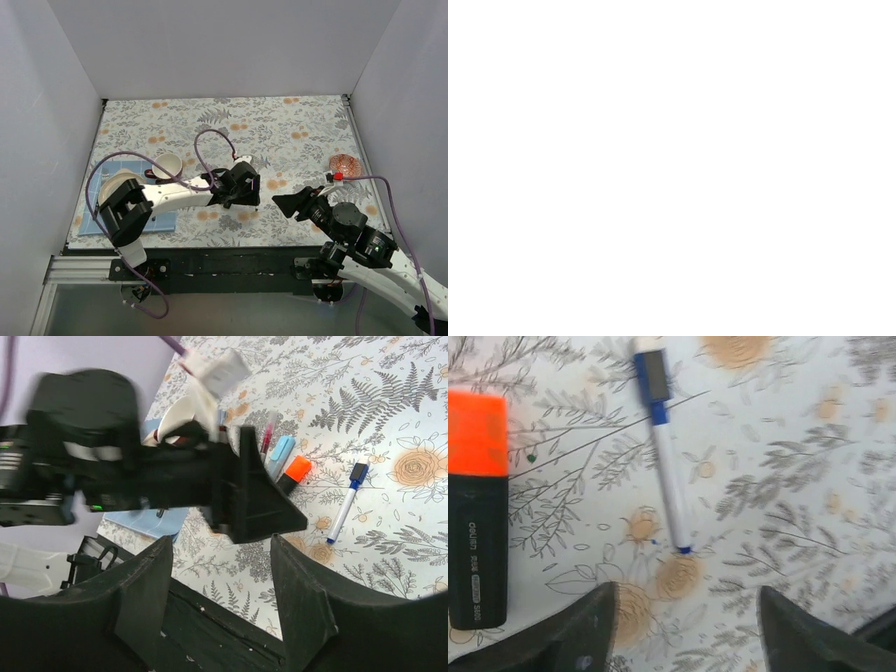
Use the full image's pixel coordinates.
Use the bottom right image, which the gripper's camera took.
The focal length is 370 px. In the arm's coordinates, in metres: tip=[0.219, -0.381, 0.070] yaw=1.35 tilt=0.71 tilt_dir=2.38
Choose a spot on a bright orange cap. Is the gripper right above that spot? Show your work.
Bright orange cap: pixel (469, 432)
Going straight down, the gripper lands at: (640, 550)
Gap right in the image ≈ -0.074 m
Gap up in the image ≈ 0.062 m
Image right, in the arm's axes = (cos(yaw), sin(yaw)) = (cos(1.35), sin(1.35)) = (0.219, 0.976)
Image up, in the arm's axes = (-sin(yaw), cos(yaw)) = (-0.976, 0.219)
Move = gap right × image right + gap up × image up = -0.074 × (0.219, 0.976) + 0.062 × (-0.976, 0.219) = (-0.077, -0.059) m
Target = tip + move = (0.219, -0.381) + (-0.077, -0.059) = (0.142, -0.440) m
Distance to move = √((-0.077)² + (-0.059)²) = 0.097 m
Lined up (within 0.02 m)? 0.097 ≥ 0.02, so no
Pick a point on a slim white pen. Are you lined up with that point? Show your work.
Slim white pen: pixel (669, 489)
Going straight down, the gripper lands at: (640, 550)
Gap right in the image ≈ 0.016 m
Gap up in the image ≈ 0.033 m
Image right, in the arm's axes = (cos(yaw), sin(yaw)) = (cos(1.35), sin(1.35)) = (0.219, 0.976)
Image up, in the arm's axes = (-sin(yaw), cos(yaw)) = (-0.976, 0.219)
Move = gap right × image right + gap up × image up = 0.016 × (0.219, 0.976) + 0.033 × (-0.976, 0.219) = (-0.029, 0.023) m
Target = tip + move = (0.219, -0.381) + (-0.029, 0.023) = (0.190, -0.358) m
Distance to move = √((-0.029)² + 0.023²) = 0.037 m
Lined up (within 0.02 m)? 0.037 ≥ 0.02, so no
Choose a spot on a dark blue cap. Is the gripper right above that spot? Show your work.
Dark blue cap: pixel (650, 376)
Going straight down, the gripper lands at: (640, 550)
Gap right in the image ≈ 0.004 m
Gap up in the image ≈ 0.088 m
Image right, in the arm's axes = (cos(yaw), sin(yaw)) = (cos(1.35), sin(1.35)) = (0.219, 0.976)
Image up, in the arm's axes = (-sin(yaw), cos(yaw)) = (-0.976, 0.219)
Move = gap right × image right + gap up × image up = 0.004 × (0.219, 0.976) + 0.088 × (-0.976, 0.219) = (-0.085, 0.023) m
Target = tip + move = (0.219, -0.381) + (-0.085, 0.023) = (0.134, -0.358) m
Distance to move = √((-0.085)² + 0.023²) = 0.088 m
Lined up (within 0.02 m)? 0.088 ≥ 0.02, so no
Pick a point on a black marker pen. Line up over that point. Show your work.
Black marker pen: pixel (471, 555)
Going straight down, the gripper lands at: (640, 550)
Gap right in the image ≈ -0.081 m
Gap up in the image ≈ 0.010 m
Image right, in the arm's axes = (cos(yaw), sin(yaw)) = (cos(1.35), sin(1.35)) = (0.219, 0.976)
Image up, in the arm's axes = (-sin(yaw), cos(yaw)) = (-0.976, 0.219)
Move = gap right × image right + gap up × image up = -0.081 × (0.219, 0.976) + 0.010 × (-0.976, 0.219) = (-0.027, -0.077) m
Target = tip + move = (0.219, -0.381) + (-0.027, -0.077) = (0.192, -0.458) m
Distance to move = √((-0.027)² + (-0.077)²) = 0.082 m
Lined up before the move (within 0.02 m)? 0.082 ≥ 0.02, so no
